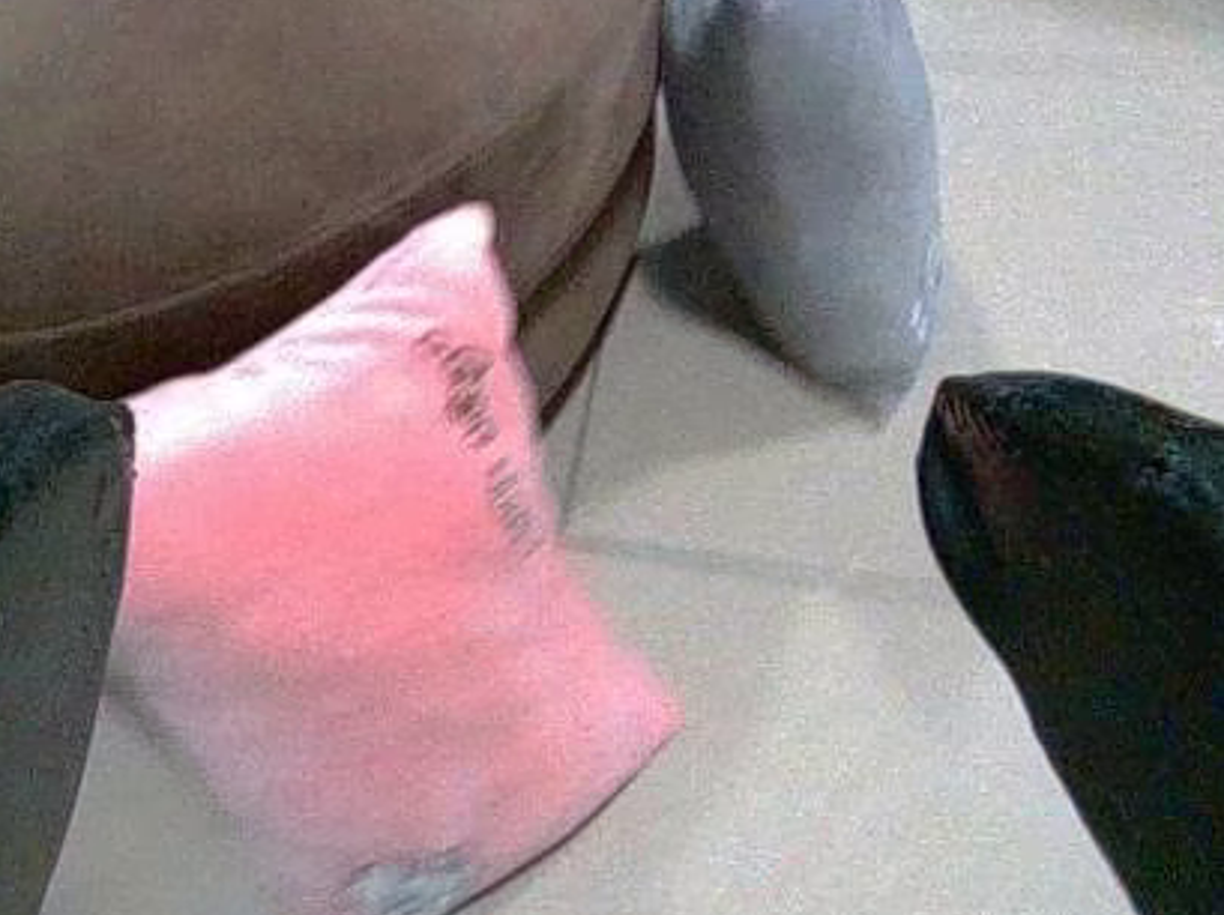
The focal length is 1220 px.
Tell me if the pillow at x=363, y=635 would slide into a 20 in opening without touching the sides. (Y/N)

Y.

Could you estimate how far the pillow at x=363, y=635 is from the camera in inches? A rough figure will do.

21 in.

